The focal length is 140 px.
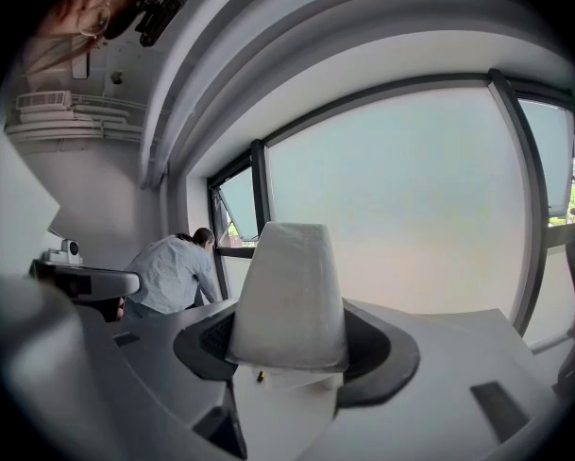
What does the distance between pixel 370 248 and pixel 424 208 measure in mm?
334

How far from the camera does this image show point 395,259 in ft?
1.985

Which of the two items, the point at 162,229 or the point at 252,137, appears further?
the point at 162,229

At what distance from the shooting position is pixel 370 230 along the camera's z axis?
0.674 m

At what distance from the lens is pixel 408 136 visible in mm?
489

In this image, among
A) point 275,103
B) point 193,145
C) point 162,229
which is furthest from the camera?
point 162,229

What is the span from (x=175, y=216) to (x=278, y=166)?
1.811 m

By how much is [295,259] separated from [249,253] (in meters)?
1.174

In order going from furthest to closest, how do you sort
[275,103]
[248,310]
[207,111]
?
[207,111] → [275,103] → [248,310]

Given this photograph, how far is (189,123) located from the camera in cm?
87.9

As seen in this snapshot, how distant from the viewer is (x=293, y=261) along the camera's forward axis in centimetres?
9.1

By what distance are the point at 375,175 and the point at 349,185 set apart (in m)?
0.144

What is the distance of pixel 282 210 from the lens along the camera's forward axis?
3.372ft

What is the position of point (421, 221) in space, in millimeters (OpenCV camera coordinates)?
(622, -44, 512)

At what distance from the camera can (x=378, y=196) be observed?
24.86 inches

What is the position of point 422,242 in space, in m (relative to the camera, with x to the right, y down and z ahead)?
(0.636, 0.054, 0.517)

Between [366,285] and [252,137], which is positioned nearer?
[366,285]

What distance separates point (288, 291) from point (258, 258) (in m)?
0.032

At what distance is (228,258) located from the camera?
1583 millimetres

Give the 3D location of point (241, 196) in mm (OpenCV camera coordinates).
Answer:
(-470, -340, 1400)

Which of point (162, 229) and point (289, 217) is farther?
point (162, 229)

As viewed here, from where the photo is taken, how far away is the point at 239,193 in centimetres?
141.7

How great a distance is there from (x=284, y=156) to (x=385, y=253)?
0.901 meters
